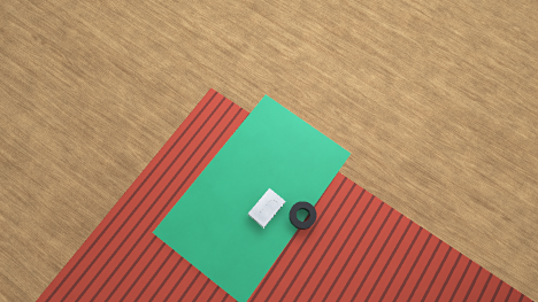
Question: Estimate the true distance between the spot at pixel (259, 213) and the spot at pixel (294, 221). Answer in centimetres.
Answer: 8

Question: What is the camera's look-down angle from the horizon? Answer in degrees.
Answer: 73

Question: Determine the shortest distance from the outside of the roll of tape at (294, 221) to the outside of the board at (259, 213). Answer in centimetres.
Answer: 2

